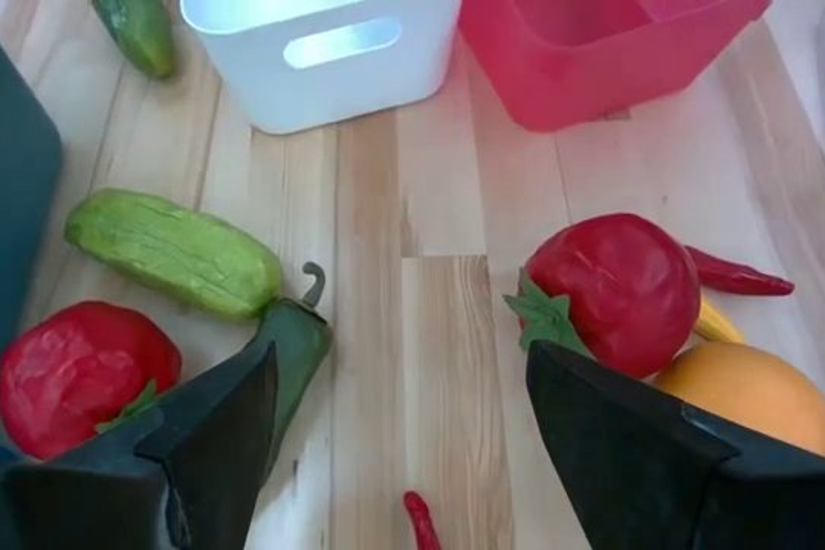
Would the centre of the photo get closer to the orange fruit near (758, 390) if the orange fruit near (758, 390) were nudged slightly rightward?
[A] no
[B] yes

[A]

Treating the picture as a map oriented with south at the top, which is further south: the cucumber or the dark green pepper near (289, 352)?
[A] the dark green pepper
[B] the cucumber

[B]

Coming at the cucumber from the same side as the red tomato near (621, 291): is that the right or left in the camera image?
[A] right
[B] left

[A]

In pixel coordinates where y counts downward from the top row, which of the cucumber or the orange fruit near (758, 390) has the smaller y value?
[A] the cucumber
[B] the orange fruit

[A]

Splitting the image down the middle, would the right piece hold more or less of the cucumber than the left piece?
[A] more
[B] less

[B]

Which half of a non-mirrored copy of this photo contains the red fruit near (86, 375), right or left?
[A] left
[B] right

[A]

